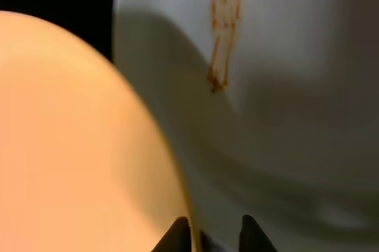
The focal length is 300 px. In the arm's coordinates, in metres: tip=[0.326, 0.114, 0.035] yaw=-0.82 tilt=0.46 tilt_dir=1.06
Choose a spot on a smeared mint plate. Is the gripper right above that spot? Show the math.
Smeared mint plate: pixel (304, 109)
Spot straight below the gripper: (217, 228)
Offset right in the image ≈ 0.032 m
Offset up in the image ≈ 0.045 m
Image right, in the arm's axes = (cos(yaw), sin(yaw)) = (cos(-0.82), sin(-0.82)) = (0.682, -0.731)
Image up, in the arm's axes = (-sin(yaw), cos(yaw)) = (0.731, 0.682)
Move = offset right × image right + offset up × image up = 0.032 × (0.682, -0.731) + 0.045 × (0.731, 0.682) = (0.055, 0.007) m
Target = tip + move = (0.326, 0.114) + (0.055, 0.007) = (0.381, 0.121) m
Length of the move = √(0.055² + 0.007²) = 0.055 m
Lined up (within 0.02 m)? 0.055 ≥ 0.02, so no
